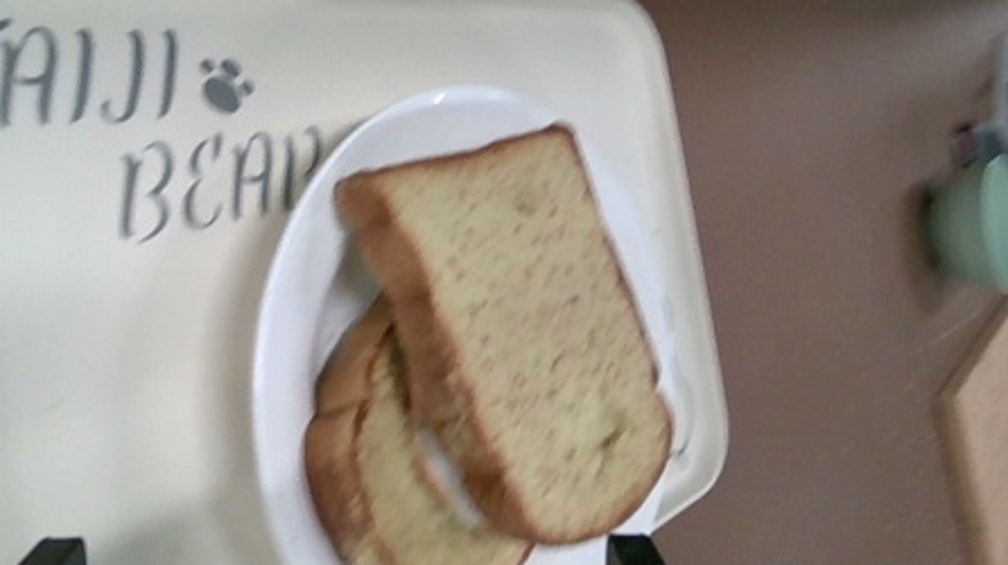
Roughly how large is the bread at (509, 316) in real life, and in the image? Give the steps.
Actual span ≈ 13.7 cm
Edge pixels: (450, 156), (590, 536)
Apparent span = √((590 − 450)² + (536 − 156)²) = 405 px
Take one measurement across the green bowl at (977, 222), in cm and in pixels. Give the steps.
Actual span ≈ 10.9 cm
Edge pixels: (961, 170), (1001, 290)
Apparent span = √((1001 − 961)² + (290 − 170)²) = 126 px
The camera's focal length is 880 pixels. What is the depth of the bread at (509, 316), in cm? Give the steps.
Depth = focal length × actual span / apparent span = 880 × 13.7 / 405 = 29.8 cm
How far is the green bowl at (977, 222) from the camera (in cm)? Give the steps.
Depth = focal length × actual span / apparent span = 880 × 10.9 / 126 = 76.1 cm
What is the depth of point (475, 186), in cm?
30.6
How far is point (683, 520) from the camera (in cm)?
46.7
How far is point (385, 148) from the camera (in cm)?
30.6
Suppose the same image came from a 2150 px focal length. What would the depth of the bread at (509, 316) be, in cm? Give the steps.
Depth = focal length × actual span / apparent span = 2150 × 13.7 / 405 = 72.7 cm
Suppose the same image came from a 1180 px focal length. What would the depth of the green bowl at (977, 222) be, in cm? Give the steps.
Depth = focal length × actual span / apparent span = 1180 × 10.9 / 126 = 102.1 cm
